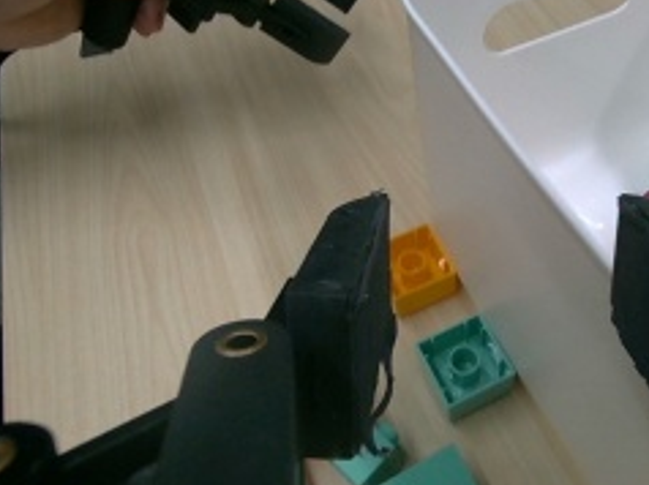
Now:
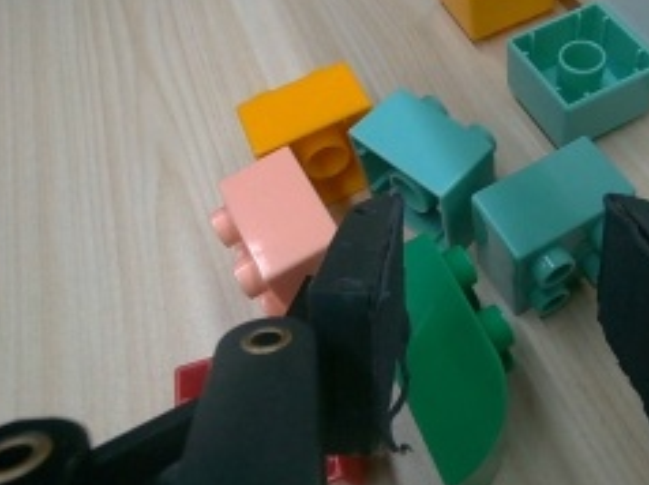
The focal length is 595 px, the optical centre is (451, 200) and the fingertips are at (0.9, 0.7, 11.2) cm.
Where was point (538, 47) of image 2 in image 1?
[435, 349]
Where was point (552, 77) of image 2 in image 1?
[442, 377]
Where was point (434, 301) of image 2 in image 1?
out of view
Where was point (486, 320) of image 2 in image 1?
out of view
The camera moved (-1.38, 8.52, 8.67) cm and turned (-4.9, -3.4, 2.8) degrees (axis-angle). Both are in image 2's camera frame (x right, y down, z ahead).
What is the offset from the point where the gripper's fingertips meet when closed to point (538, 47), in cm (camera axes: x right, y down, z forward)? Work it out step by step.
In image 1: (435, 349)
Lens distortion: small
Corrected for the turn = (435, 349) rotated by (4.9, 3.4, -2.8) degrees = (476, 296)
Parallax in y = 296 − 47 = 249 px
Pixels from centre = 296 − 200 = 96 px
Depth = (focal length × move down − pixels from centre × move ahead) / parallax = (595 × 8.52 − 96 × 8.67) / 249 = (5069.4 − 832.32) / 249 = 4237.08 / 249 = 17.0 cm
Right of the camera = (x − centre x) × depth / focal length = (538 − 451) × 17.0 / 595 = 2.5 cm
Down from the camera = (y − centre y) × depth / focal length = (47 − 200) × 17.0 / 595 = -4.4 cm
From the fingertips = (right, down, depth) − fingertips = (2.5, -4.4, 17.0) − (0.9, 0.7, 11.2) = (1.6, -5.1, 5.8) cm
Is that point where the fingertips would close? no
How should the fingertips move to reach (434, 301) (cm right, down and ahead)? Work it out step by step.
In image 1: out of view, so can't triangulate
Estimated depth ≈ 11.9 cm
Right of the camera = (x − centre x) × depth / focal length = (434 − 451) × 11.9 / 595 = -0.3 cm
Down from the camera = (y − centre y) × depth / focal length = (301 − 200) × 11.9 / 595 = 2.0 cm
From the fingertips = (right, down, depth) − fingertips = (-0.3, 2.0, 11.9) − (0.9, 0.7, 11.2) = (-1.2, 1.3, 0.7) cm
Is that point where the fingertips would close? maybe
